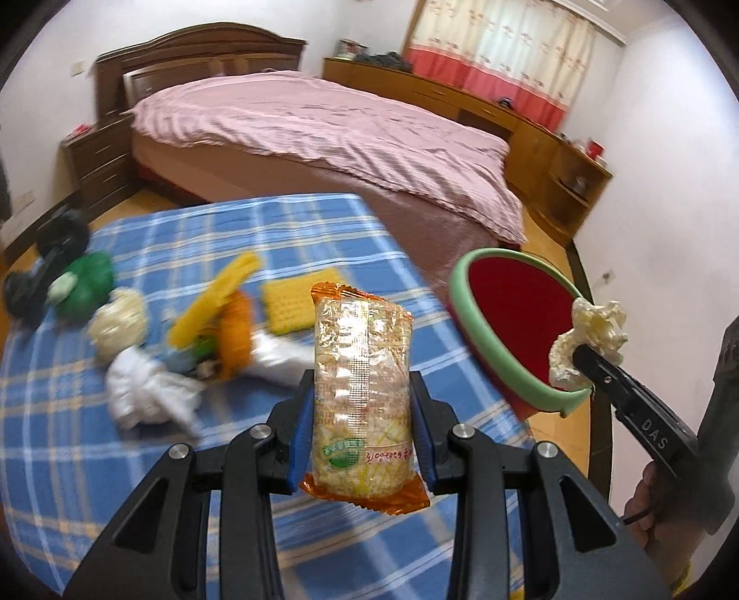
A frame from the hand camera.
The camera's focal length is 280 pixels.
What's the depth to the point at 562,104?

75.1 inches

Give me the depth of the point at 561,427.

33.9 inches

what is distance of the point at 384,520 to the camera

6.2 inches

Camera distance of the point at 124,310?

6.8 inches

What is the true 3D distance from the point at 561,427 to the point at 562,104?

124.1 inches

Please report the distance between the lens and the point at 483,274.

15.5 inches

